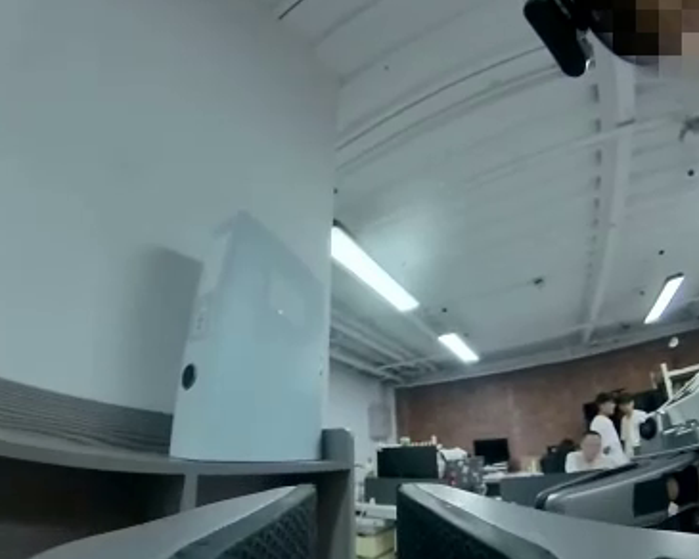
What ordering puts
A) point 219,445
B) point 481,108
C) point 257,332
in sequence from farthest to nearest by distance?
point 481,108, point 257,332, point 219,445

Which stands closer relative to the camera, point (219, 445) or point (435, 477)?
point (219, 445)

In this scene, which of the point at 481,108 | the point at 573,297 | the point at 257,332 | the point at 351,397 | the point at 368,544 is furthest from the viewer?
the point at 351,397

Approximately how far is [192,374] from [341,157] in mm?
1730

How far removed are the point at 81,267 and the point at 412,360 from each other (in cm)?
427.1

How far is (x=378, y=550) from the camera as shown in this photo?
1.82 meters

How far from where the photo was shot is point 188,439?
23.2 cm

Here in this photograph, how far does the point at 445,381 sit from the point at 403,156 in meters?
4.04

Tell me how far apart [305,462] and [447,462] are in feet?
7.67

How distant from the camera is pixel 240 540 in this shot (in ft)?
0.18

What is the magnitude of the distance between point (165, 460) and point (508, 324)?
13.770 ft

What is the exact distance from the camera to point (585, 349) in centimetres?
370.2

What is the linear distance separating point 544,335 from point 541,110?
141.40 inches

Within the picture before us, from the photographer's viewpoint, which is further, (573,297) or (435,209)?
(573,297)

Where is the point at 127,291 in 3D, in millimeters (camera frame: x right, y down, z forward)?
(-297, 4, 336)

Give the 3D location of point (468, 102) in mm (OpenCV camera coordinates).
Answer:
(625, -978, 1454)

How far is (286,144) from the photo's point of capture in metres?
0.80

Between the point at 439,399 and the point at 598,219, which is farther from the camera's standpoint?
the point at 439,399

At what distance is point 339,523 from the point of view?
13.01 inches

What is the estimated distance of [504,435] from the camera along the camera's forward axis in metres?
3.80

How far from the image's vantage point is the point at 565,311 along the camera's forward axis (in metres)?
3.28

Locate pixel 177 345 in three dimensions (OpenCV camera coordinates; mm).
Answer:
(-246, 85, 368)

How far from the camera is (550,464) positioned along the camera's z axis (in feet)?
7.81
